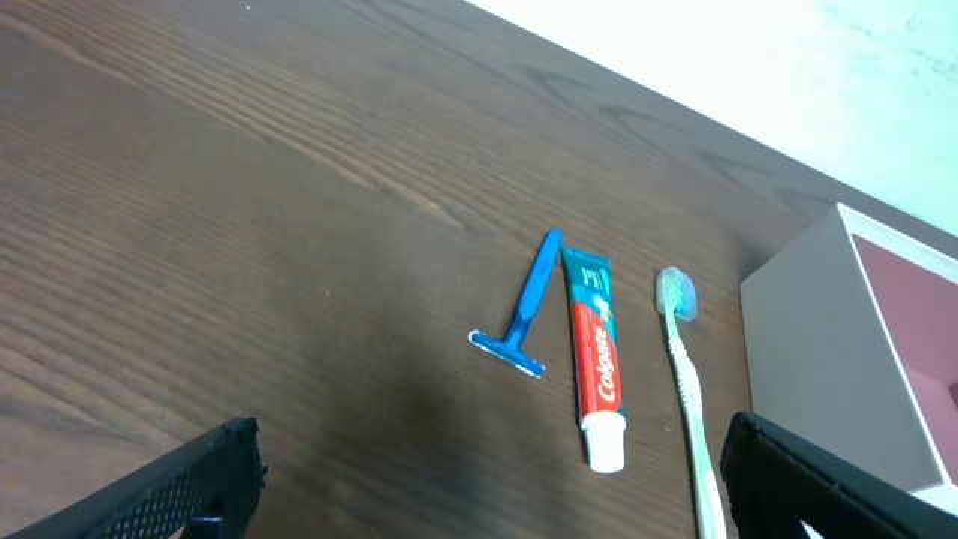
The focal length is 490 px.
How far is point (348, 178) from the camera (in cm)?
31.0
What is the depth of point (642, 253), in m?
0.363
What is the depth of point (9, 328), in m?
0.194
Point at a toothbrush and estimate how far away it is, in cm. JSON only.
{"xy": [677, 306], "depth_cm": 32.4}
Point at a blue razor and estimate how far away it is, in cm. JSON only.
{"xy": [503, 349], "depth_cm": 26.1}
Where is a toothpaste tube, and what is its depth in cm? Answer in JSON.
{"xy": [587, 267], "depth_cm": 31.6}
